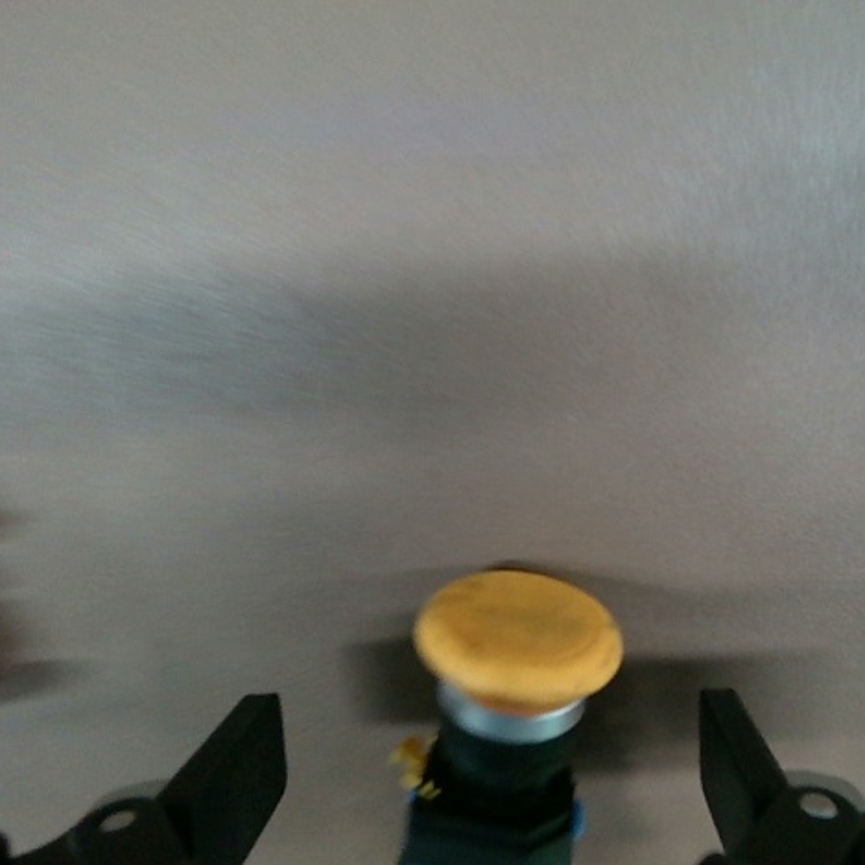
[request] How far away from the viewer does the round yellow-orange cap sit?
[reply] 13.0 centimetres, roughly.
[request] Quick check: width of the round yellow-orange cap?
[reply] Something like 3.8 centimetres.
